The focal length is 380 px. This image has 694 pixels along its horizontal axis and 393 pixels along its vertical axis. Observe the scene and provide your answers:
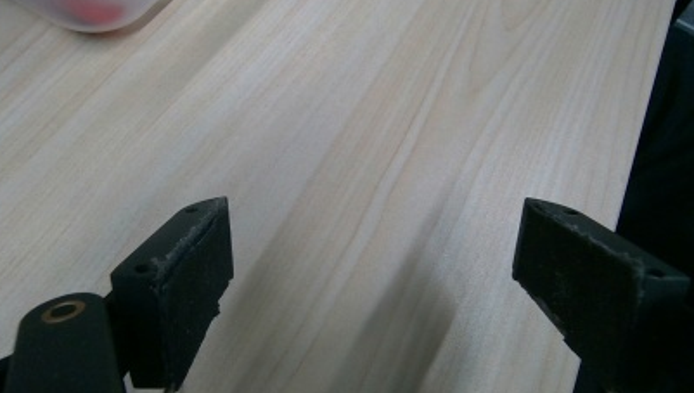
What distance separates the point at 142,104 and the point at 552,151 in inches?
6.15

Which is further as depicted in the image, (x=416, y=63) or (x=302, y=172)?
(x=416, y=63)

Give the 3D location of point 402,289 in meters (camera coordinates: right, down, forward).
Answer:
(0.018, 0.031, 0.123)

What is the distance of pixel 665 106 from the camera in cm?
25.9

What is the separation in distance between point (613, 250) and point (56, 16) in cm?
18.0

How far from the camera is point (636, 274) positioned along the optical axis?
6.3 centimetres

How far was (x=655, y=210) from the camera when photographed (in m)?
0.23

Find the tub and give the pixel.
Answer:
(85, 2)

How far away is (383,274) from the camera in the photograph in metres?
0.12

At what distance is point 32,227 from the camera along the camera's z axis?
0.375 feet

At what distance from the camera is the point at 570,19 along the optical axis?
0.569 ft

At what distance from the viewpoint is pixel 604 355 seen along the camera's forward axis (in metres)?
0.07

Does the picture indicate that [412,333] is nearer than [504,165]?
Yes

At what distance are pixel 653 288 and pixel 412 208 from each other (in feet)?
0.25

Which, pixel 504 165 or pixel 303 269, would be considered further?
pixel 504 165

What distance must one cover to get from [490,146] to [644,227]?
0.16m

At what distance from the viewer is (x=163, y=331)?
0.06 m

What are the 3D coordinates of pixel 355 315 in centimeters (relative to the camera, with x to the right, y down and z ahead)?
(0.3, 3.8, 11.9)
